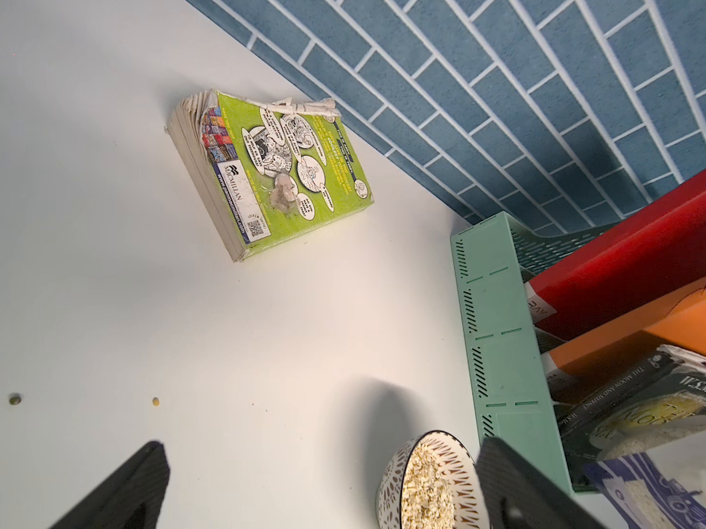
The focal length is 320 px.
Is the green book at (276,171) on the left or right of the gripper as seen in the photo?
Left.
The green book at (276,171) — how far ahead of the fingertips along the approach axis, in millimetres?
Around 229 millimetres.
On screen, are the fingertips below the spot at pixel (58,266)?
Yes.
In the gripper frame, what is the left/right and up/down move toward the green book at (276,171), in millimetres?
Left 42 millimetres, up 24 millimetres.
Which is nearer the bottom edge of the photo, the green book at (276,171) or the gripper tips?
The gripper tips.
